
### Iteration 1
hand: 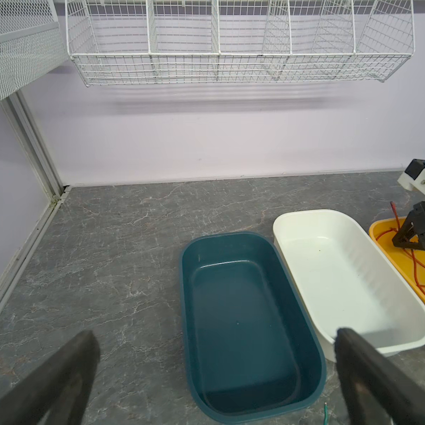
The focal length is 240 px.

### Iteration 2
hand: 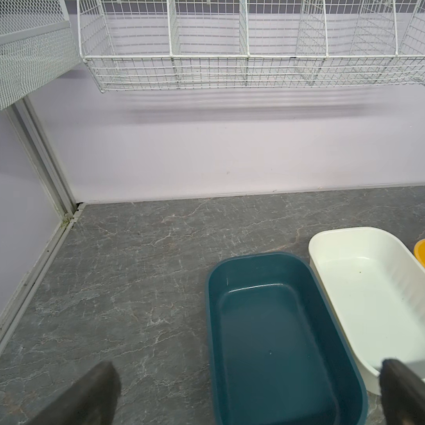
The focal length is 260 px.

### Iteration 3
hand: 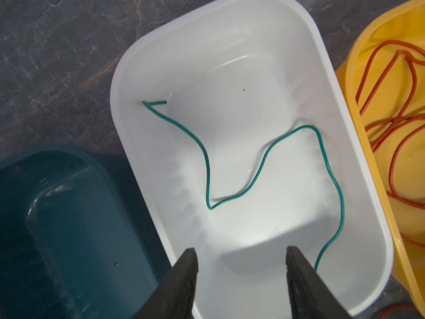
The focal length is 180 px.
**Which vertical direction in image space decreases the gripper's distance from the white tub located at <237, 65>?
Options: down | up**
up

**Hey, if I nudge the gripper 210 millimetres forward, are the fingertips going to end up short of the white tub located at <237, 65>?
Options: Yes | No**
No

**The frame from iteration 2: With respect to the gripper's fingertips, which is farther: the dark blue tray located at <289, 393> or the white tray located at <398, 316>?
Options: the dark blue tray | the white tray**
the white tray

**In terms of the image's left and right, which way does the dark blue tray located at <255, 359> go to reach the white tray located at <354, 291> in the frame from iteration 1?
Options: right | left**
right

